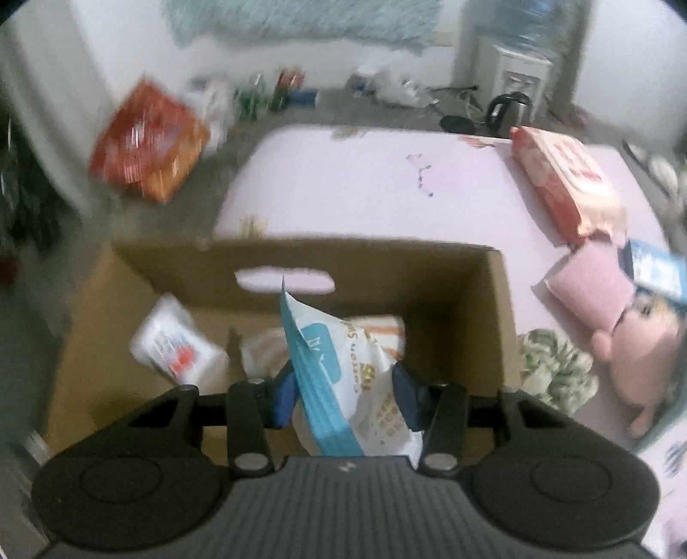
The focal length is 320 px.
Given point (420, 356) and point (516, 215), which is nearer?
point (420, 356)

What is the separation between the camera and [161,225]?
1.012m

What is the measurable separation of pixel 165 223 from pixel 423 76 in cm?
134.5

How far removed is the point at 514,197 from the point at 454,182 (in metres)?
0.082

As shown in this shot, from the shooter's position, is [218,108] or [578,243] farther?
[218,108]

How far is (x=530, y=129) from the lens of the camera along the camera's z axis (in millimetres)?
355

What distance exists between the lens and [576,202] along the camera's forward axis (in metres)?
0.290

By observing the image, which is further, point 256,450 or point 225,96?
point 225,96

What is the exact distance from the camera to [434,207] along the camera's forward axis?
35.8 cm

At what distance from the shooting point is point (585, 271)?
0.890 feet

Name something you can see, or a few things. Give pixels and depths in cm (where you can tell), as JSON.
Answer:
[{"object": "white-and-blue plastic pouch", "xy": [343, 386]}, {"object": "brown cardboard box", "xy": [493, 309], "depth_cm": 16.9}]

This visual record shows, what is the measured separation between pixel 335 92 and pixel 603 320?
5.001 ft

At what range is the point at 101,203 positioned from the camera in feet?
3.422

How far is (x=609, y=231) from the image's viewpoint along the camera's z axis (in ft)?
0.974

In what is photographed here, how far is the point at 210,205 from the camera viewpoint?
3.399 feet

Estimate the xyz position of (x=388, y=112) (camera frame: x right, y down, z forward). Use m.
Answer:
(0.181, -0.794, 1.238)

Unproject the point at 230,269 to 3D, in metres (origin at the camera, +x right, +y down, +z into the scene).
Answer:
(-0.090, -0.019, 0.238)

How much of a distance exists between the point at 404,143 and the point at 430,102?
1.101 m
